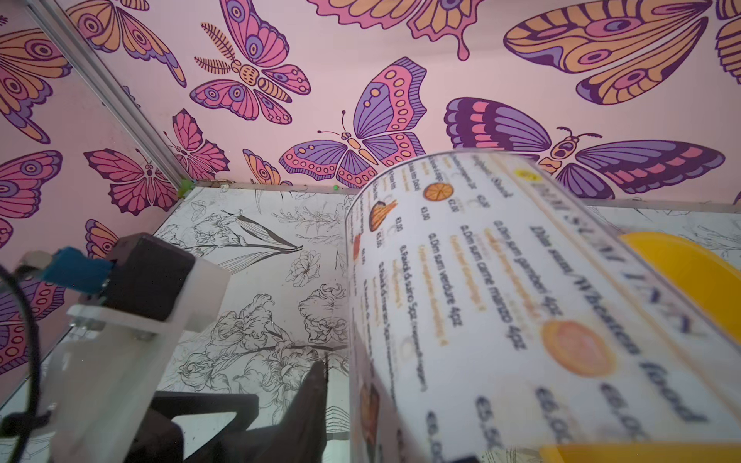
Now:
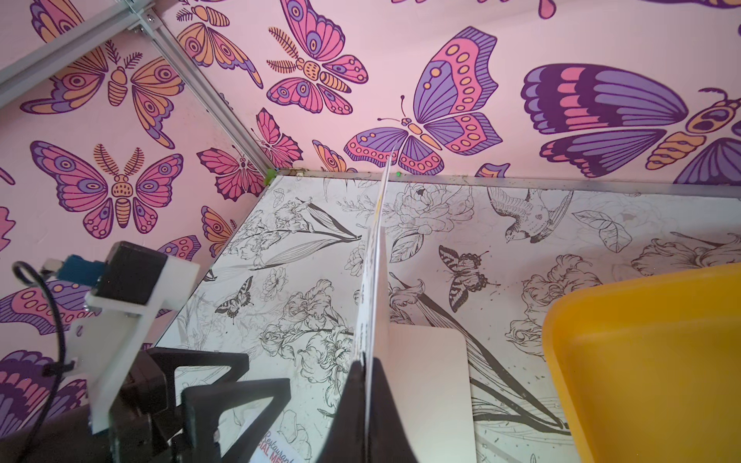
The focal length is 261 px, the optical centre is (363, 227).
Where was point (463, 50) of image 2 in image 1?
[399, 76]
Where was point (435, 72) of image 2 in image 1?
[375, 92]
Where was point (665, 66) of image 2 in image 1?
[537, 109]
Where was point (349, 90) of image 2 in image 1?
[289, 100]
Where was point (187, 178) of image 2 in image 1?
[67, 182]
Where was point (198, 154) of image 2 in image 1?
[86, 154]
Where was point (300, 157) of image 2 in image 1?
[226, 168]
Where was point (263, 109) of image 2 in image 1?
[183, 110]
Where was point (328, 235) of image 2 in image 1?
[264, 248]
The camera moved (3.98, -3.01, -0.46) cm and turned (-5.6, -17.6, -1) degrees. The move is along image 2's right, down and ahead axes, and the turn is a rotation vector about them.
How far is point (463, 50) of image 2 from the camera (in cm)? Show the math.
In image 1: (399, 76)
Lens distortion: small, but non-square pixels can throw off triangulation
Estimated depth ≈ 33.3 cm
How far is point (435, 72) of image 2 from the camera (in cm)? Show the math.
In image 1: (375, 92)
Lens distortion: small, but non-square pixels can throw off triangulation
Estimated depth ≈ 36.8 cm
